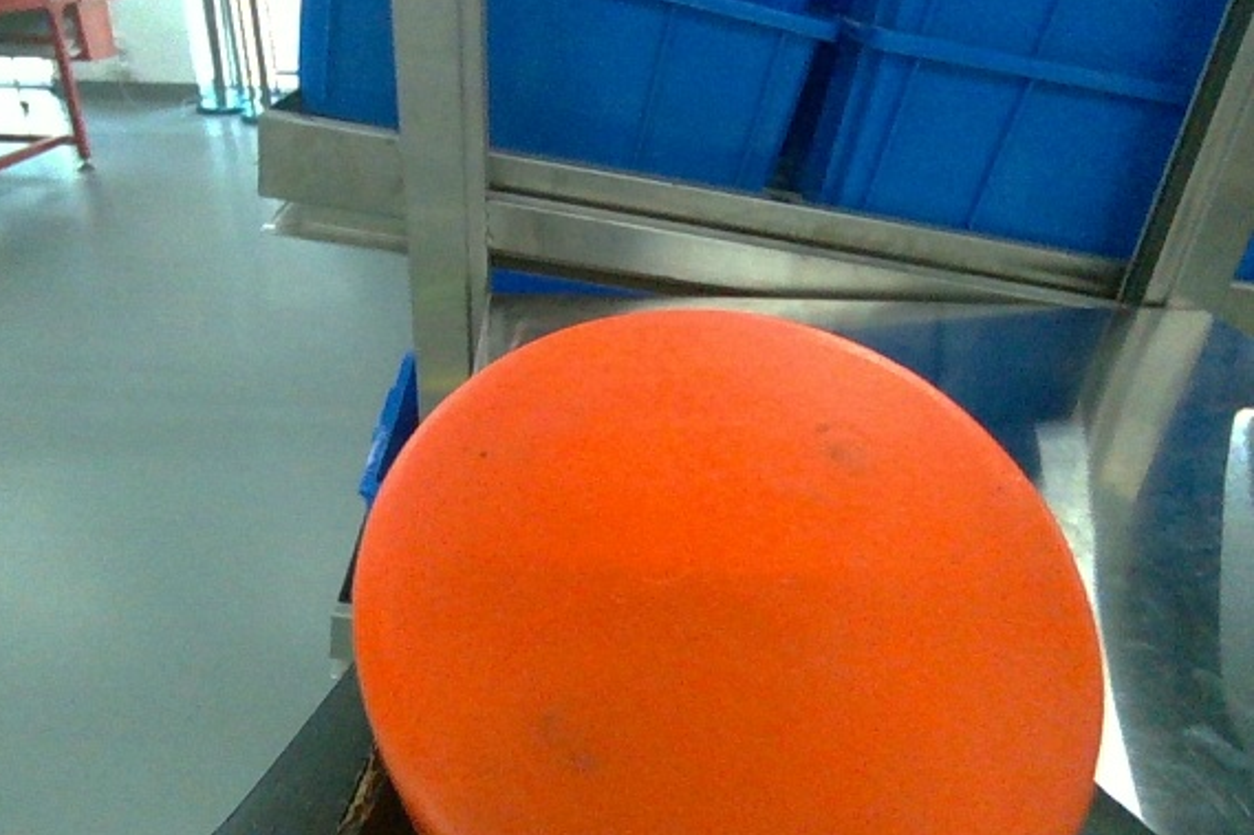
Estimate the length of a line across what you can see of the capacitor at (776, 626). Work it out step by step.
True size ~ 5.4 cm
Opposite edges: (353, 626), (1096, 626)
Size in pixels = 1096 - 353 = 743 px
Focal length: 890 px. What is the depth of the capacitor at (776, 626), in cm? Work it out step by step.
Depth = focal length * true size / size in pixels = 890 * 5.4 / 743 = 6.5 cm
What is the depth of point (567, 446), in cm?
6.5
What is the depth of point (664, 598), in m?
0.062
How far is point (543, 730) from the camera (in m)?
0.061
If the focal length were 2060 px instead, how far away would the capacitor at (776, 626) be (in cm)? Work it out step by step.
Depth = focal length * true size / size in pixels = 2060 * 5.4 / 743 = 15.0 cm
